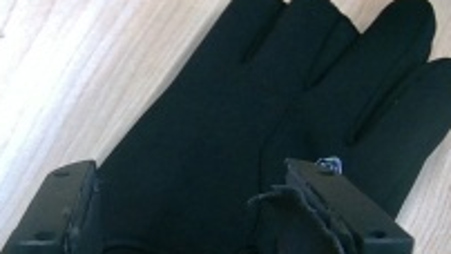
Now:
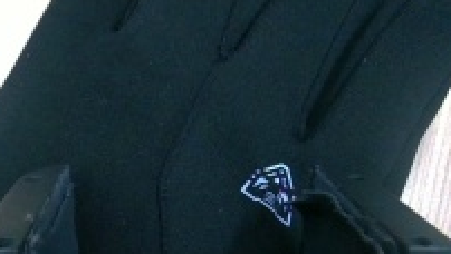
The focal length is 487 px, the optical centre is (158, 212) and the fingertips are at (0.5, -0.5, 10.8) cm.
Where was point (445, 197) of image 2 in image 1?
[446, 207]
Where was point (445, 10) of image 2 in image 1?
out of view
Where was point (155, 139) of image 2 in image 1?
[260, 130]
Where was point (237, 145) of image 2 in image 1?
[310, 142]
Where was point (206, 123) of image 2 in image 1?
[292, 126]
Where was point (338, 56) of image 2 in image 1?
[379, 97]
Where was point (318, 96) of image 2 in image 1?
[364, 120]
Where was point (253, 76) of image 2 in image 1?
[321, 104]
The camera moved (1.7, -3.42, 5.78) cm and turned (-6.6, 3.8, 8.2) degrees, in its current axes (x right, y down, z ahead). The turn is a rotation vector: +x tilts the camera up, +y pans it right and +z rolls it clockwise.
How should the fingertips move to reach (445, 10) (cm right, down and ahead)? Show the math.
Match in image 1: out of view, so can't triangulate
Estimated depth: about 11.7 cm
Right of the camera = (x - centre x) * depth / focal length = (445 - 158) * 11.7 / 487 = 6.9 cm
Down from the camera = (y - centre y) * depth / focal length = (10 - 212) * 11.7 / 487 = -4.9 cm
Offset = (right, down, depth) - fingertips = (6.9, -4.9, 11.7) - (0.5, -0.5, 10.8) = (6.4, -4.4, 0.9) cm
Between the fingers? no
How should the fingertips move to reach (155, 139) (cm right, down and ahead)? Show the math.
Match in image 1: (260, 130)
Lens distortion: small
Without the rotation = (260, 130) rotated by (6.6, -3.8, -8.2) degrees = (212, 61)
Parallax in y = 61 - 139 = -78 px
Pixels from centre = 61 - 212 = -151 px
Depth = (focal length * move down - pixels from centre * move ahead) / parallax = (487 * (-3.42) - (-151) * 5.78) / (-78) = (-1665.54 - (-872.78)) / (-78) = -792.76 / (-78) = 10.2 cm
Right of the camera = (x - centre x) * depth / focal length = (155 - 158) * 10.2 / 487 = -0.1 cm
Down from the camera = (y - centre y) * depth / focal length = (139 - 212) * 10.2 / 487 = -1.5 cm
Offset = (right, down, depth) - fingertips = (-0.1, -1.5, 10.2) - (0.5, -0.5, 10.8) = (-0.6, -1.0, -0.6) cm
Between the fingers? maybe
